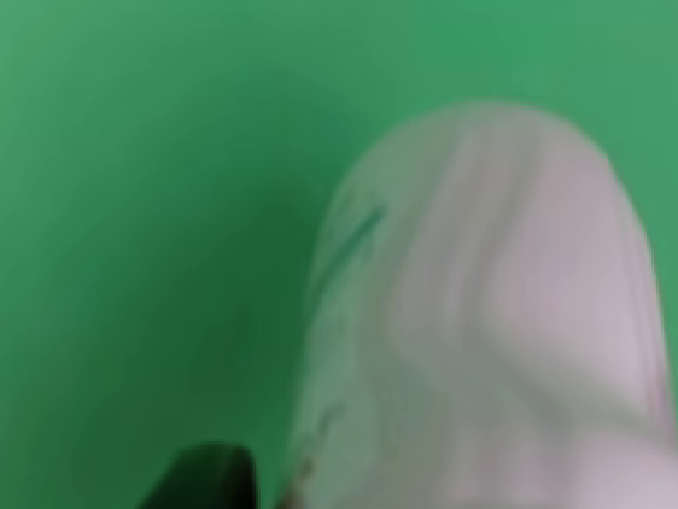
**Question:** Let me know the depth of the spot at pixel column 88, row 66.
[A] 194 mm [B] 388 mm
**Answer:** B

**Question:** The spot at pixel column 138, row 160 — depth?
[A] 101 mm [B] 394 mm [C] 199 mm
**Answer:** B

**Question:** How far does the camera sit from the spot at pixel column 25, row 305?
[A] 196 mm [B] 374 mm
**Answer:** B

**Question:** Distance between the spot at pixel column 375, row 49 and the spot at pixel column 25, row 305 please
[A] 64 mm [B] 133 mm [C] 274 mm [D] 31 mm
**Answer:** B

